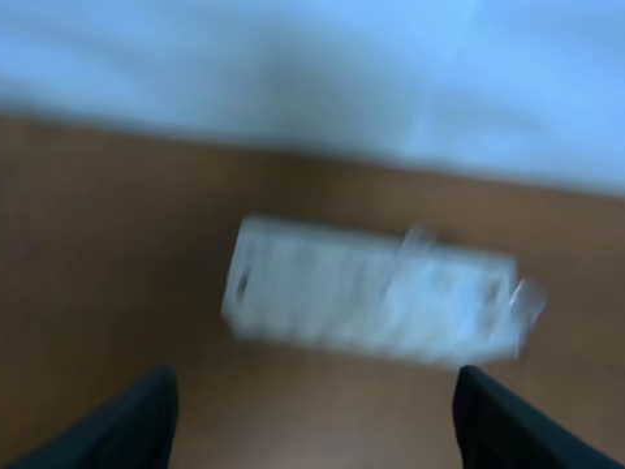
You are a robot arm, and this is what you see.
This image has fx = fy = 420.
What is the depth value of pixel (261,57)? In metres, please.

0.319m.

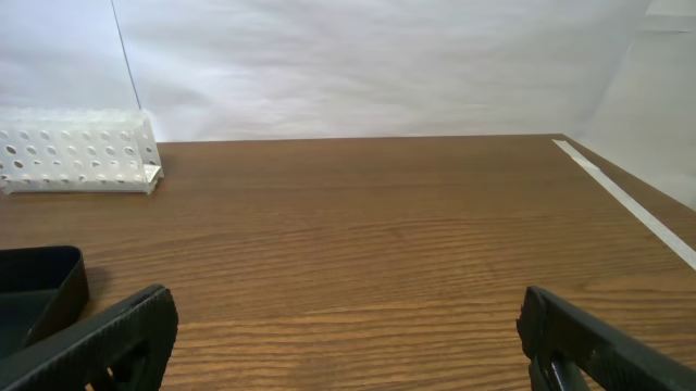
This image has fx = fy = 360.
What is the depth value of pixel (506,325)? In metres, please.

0.309m.

